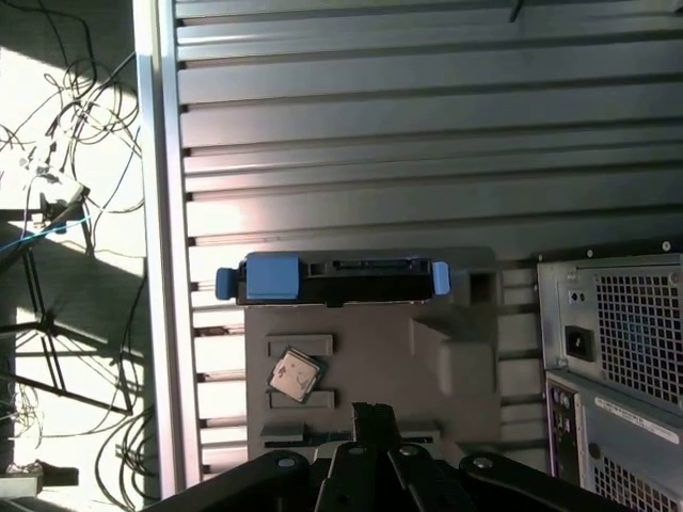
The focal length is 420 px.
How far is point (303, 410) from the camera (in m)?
0.357
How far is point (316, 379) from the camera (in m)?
0.350
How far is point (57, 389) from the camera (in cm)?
103.8
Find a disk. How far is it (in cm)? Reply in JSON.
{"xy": [336, 280], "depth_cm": 21.6}
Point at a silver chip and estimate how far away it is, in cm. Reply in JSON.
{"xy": [296, 376], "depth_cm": 34.9}
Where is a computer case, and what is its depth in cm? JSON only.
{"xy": [619, 321], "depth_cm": 28.3}
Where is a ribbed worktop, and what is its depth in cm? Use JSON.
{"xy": [374, 128], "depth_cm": 37.7}
